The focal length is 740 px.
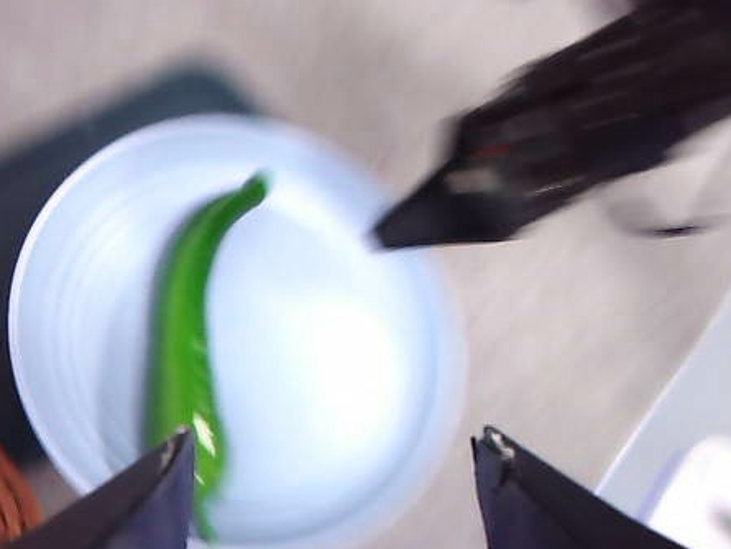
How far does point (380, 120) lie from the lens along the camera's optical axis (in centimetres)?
55.7

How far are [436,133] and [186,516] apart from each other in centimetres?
49.8

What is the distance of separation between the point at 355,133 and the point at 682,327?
0.278 m

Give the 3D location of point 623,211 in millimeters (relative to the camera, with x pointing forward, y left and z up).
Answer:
(593, -200, 49)

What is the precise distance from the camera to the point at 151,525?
0.088 m

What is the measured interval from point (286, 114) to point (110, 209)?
177 millimetres

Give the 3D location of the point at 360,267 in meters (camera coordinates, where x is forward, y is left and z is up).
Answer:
(0.466, 0.003, 0.005)

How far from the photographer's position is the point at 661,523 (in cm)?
47.2

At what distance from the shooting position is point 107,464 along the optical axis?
334 mm

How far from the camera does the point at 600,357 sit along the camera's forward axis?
0.518m

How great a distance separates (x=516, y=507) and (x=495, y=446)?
0.056 feet

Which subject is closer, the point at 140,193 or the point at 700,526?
the point at 140,193

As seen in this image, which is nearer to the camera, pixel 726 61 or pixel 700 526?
pixel 726 61

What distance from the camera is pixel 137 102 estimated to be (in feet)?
1.599

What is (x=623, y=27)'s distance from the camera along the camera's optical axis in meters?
0.281

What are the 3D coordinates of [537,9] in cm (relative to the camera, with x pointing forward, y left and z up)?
(68.1, -15.3, 23.5)

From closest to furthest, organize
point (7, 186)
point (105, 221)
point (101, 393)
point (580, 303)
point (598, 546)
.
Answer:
point (598, 546), point (101, 393), point (105, 221), point (7, 186), point (580, 303)

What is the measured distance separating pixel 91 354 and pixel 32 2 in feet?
0.929

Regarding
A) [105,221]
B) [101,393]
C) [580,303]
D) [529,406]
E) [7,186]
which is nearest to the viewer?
[101,393]

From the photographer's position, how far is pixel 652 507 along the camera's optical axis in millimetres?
477

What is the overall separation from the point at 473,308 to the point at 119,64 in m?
0.288

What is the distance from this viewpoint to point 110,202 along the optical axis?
1.287ft

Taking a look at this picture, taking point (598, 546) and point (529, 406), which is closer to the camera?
point (598, 546)
